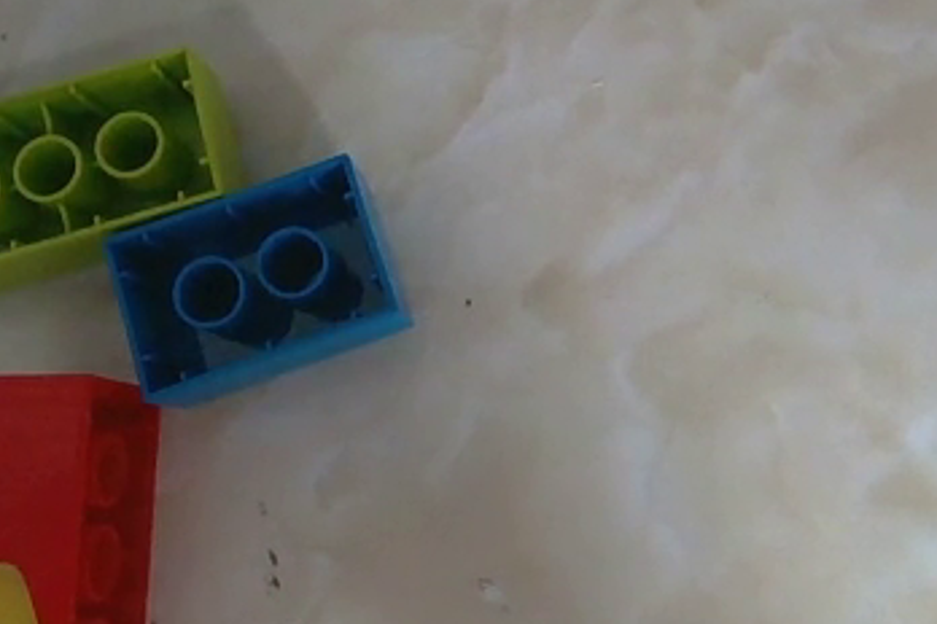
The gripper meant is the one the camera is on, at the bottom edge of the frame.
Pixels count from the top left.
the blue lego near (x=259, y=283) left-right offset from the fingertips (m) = left by 0.054
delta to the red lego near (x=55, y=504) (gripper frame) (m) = left by 0.083, then down by 0.046, then forward by 0.069
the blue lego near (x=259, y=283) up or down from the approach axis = down
